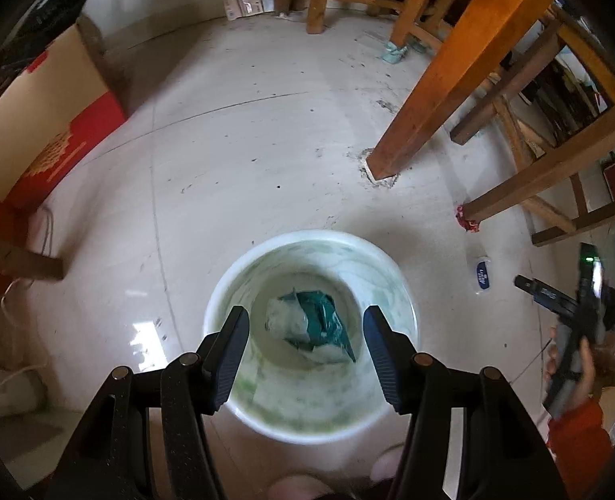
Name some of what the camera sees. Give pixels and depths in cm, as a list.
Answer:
- white bin (311, 242): 18.4 cm
- pale tiled floor (226, 152): 35.6 cm

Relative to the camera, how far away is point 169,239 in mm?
316

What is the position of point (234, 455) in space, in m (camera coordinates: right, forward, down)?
(-0.109, 0.260, 0.308)

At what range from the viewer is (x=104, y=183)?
0.316m

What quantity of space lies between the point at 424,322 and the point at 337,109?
401mm

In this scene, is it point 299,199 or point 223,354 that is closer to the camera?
point 223,354

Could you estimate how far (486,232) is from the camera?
1.307 feet

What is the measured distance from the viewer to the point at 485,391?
5.3cm

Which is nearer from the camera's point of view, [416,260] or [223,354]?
[223,354]

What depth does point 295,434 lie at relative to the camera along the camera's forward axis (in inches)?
6.11

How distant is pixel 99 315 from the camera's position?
0.893ft

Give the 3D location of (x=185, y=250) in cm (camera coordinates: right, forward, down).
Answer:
(-17.2, 31.7, 0.1)

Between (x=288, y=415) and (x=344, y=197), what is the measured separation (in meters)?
0.300

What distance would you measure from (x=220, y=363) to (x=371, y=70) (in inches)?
24.44

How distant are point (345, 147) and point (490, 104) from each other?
31.3 cm

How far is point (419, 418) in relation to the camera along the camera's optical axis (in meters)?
0.050

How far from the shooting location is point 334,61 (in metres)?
0.441

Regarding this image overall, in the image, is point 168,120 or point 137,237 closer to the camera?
point 137,237
